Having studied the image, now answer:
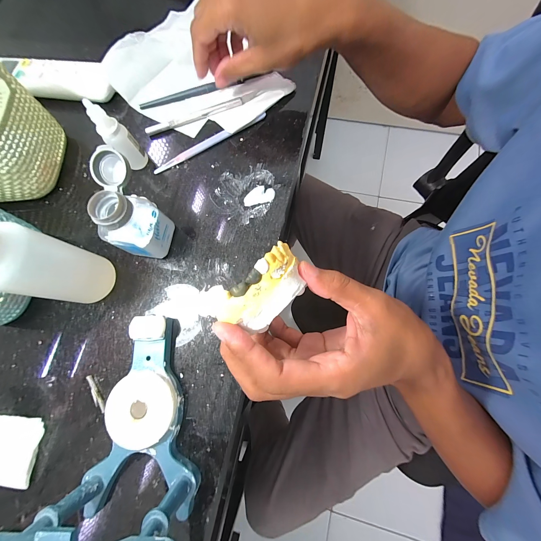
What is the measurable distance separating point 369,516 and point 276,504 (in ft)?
2.032

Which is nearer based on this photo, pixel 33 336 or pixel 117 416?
pixel 117 416

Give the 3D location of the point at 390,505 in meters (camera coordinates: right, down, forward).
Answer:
(0.408, 0.802, 0.801)

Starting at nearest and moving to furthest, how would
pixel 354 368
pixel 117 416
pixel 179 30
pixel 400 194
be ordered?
pixel 354 368 → pixel 117 416 → pixel 179 30 → pixel 400 194

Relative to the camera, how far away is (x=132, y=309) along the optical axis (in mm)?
226

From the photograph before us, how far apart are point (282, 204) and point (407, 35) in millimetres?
206

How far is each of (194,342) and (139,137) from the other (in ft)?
0.815

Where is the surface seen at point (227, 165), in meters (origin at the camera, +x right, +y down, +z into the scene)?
(-0.048, -0.115, 0.257)

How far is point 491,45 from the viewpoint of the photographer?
9.83 inches

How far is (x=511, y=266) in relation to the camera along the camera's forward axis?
220 millimetres

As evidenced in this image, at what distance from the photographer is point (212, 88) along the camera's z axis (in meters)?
0.278

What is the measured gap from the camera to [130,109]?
28.4 centimetres

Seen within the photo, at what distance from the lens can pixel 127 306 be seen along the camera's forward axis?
228 mm

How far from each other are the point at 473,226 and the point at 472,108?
134 millimetres

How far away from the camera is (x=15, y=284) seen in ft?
0.545

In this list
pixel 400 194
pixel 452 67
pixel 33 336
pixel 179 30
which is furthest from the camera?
pixel 400 194

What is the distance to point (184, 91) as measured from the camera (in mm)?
276

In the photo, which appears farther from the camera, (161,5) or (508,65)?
(161,5)

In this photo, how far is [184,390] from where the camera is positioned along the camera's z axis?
0.204 meters

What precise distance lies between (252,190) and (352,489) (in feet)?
1.720

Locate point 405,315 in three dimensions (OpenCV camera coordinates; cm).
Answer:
(8.9, 3.0, 15.5)

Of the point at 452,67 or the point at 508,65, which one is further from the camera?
the point at 452,67

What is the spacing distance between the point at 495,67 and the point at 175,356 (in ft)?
1.398
